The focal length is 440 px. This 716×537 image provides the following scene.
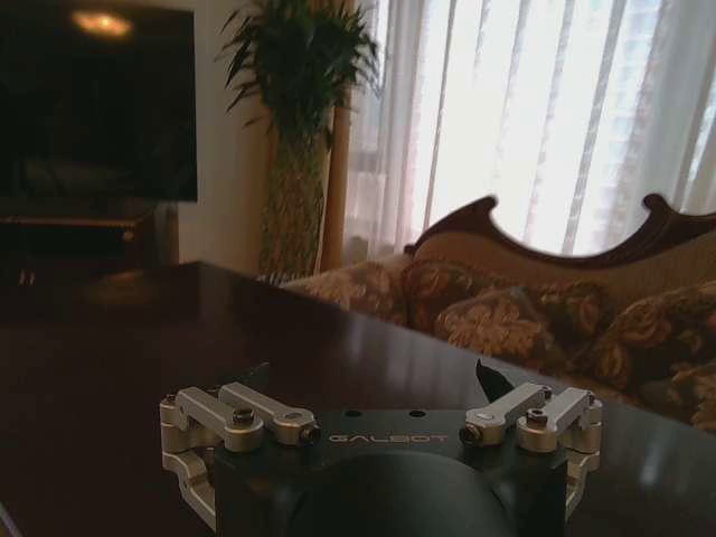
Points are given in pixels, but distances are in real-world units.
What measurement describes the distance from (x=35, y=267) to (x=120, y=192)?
1.748 feet

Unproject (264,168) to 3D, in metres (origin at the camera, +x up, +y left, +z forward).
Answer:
(0.686, 0.586, 2.921)

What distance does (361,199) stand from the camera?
283.4 cm

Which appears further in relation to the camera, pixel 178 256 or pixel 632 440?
pixel 178 256

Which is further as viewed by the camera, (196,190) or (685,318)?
(196,190)

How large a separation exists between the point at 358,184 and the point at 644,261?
1753mm

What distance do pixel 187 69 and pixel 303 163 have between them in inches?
29.71

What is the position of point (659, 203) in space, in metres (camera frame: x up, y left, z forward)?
(0.222, -1.003, 1.416)

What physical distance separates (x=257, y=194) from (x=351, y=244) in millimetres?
723

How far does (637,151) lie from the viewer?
1.900 meters

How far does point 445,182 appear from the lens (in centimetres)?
243.4

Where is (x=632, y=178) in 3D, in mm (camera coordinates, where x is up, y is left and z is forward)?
(412, -1244, 1927)

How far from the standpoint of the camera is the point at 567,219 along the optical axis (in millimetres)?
2106

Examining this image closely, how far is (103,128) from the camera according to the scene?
2093 millimetres

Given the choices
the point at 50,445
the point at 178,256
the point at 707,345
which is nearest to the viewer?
the point at 50,445

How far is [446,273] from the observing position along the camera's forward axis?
1.609 meters

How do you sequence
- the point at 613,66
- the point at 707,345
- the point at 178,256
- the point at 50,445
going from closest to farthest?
1. the point at 50,445
2. the point at 707,345
3. the point at 613,66
4. the point at 178,256

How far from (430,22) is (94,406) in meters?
2.518

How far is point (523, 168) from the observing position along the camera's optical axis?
2183 mm

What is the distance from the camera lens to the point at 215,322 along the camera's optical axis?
589 millimetres

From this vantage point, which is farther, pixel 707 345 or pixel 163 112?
pixel 163 112

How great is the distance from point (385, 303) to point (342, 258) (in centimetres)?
137.4

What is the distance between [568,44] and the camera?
1977 mm
